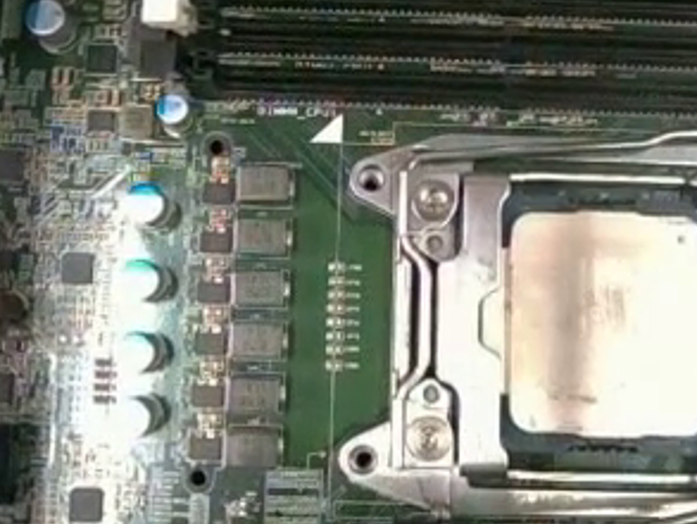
Tell me how far it is between the point at (x=196, y=248) and the point at (x=212, y=353). (Unit: mm) 21 mm
Tell me how far it is between the point at (x=379, y=284) and the point at (x=48, y=325). (Unit: mm) 67 mm
Tell me how far it is between the point at (x=305, y=415) and the point at (x=591, y=463). (Unit: mm) 57 mm
what depth is the point at (x=591, y=463) at
(Unit: mm) 185 mm
how far away is the point at (x=196, y=248) from the camera in this shot
(Unit: mm) 194 mm
Quick one: depth of the point at (x=212, y=353)? (Unit: mm) 191 mm
How far from the camera would you say the point at (x=305, y=415) is? (Unit: mm) 191 mm
